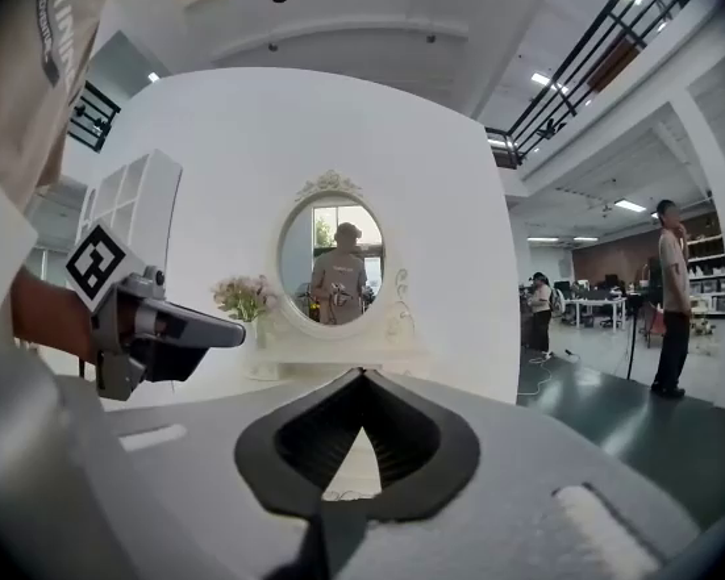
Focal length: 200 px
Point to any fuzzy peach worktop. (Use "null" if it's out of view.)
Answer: null
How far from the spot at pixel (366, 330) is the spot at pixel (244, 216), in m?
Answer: 0.756 meters
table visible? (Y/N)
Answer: Y
